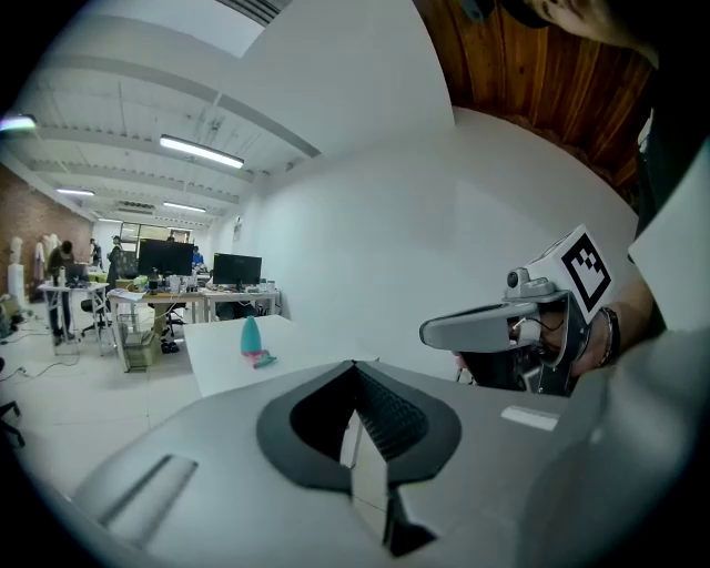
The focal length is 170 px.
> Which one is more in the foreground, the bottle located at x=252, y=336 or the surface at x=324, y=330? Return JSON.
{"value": "bottle located at x=252, y=336"}
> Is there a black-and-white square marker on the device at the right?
Yes, a black-and-white marker is on the white block attached to it.
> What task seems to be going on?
Using hand-held grippers at a white table
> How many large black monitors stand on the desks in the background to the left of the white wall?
Two monitors
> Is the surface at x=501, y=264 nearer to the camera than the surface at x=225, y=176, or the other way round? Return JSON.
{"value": "surface at x=501, y=264"}
